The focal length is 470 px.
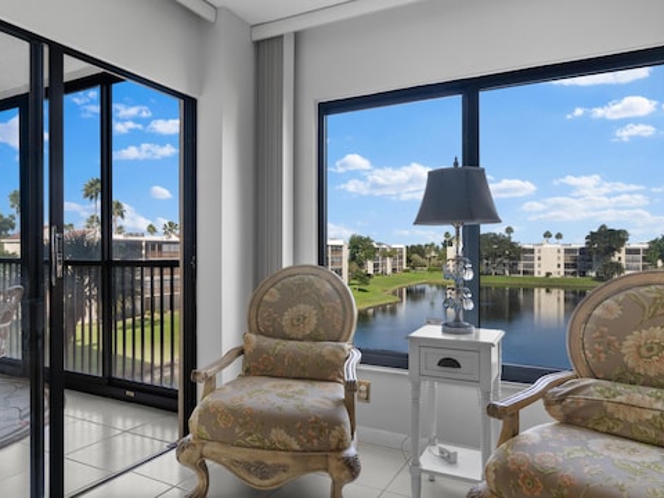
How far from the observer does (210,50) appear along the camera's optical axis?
113 inches

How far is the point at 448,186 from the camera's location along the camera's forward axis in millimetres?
2186

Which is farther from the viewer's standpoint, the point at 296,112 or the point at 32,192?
the point at 296,112

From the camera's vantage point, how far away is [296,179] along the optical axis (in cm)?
313

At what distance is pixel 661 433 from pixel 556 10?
2058 mm

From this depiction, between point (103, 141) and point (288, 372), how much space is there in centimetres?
171

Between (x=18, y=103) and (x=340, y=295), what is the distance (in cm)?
173

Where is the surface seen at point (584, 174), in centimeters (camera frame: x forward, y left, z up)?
(250, -133, 39)

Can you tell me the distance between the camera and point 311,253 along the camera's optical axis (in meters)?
3.10

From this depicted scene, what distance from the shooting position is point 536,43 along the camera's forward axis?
250 cm

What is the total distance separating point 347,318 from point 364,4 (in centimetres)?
180

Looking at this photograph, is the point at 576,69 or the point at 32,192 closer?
the point at 32,192

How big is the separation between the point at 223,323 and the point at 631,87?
8.40 feet

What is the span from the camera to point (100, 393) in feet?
9.91

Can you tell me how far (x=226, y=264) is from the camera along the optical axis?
2860 millimetres

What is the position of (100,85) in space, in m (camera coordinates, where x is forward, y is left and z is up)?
(2.58, 1.30, 0.92)

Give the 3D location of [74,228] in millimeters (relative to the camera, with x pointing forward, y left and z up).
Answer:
(2412, 1357, 105)

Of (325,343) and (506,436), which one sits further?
(325,343)

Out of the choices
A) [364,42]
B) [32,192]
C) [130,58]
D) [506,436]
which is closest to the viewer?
[506,436]

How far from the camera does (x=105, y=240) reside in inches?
109

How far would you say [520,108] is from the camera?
2.65 m

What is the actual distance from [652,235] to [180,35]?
2.79 metres

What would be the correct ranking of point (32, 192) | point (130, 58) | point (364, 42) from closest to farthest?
point (32, 192) → point (130, 58) → point (364, 42)
